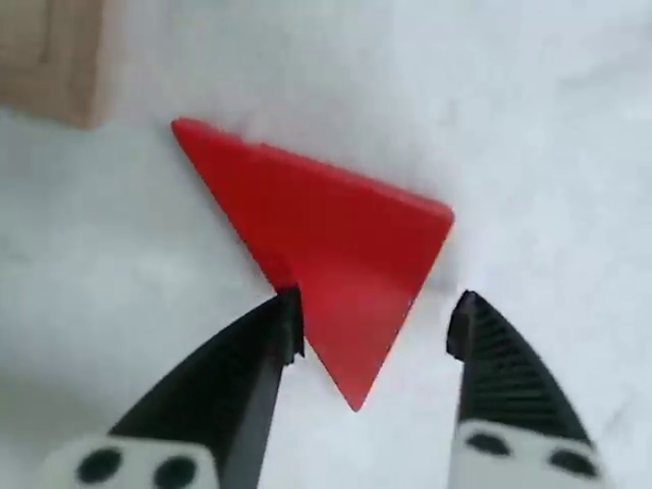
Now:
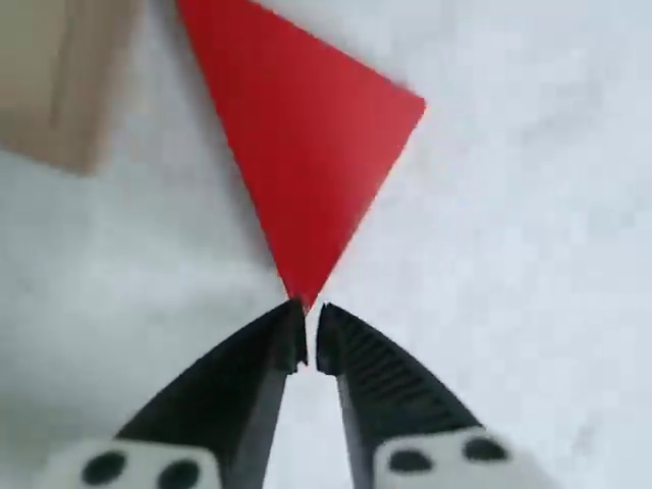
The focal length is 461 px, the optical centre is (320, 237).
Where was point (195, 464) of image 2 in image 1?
on the gripper
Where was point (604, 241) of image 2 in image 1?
out of view
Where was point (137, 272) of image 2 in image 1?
[129, 255]
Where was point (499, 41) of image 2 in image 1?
out of view
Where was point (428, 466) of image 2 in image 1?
on the gripper
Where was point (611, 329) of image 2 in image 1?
out of view
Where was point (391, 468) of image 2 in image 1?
on the gripper
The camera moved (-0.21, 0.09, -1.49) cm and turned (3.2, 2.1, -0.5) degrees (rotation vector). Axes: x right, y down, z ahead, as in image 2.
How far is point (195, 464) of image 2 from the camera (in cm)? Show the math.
Same point in image 1: it moves with the camera, so can't triangulate
Depth by eye ~ 7.2 cm
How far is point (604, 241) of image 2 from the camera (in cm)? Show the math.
Same point in image 1: out of view, so can't triangulate
Depth by eye ~ 13.9 cm
